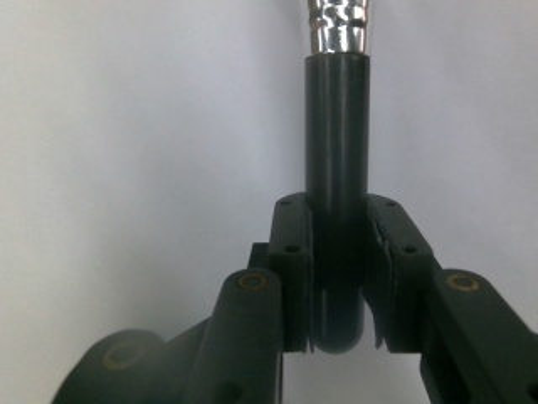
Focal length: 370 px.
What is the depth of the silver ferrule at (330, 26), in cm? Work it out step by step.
True span ≈ 1.1 cm
Edges: (310, 26), (365, 26)
Span in the image = 365 - 310 = 55 px
Distance = focal length · true span / span in the image = 370 · 1.1 / 55 = 7.4 cm
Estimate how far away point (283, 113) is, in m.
0.14
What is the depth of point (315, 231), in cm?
8.8
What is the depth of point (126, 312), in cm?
13.5
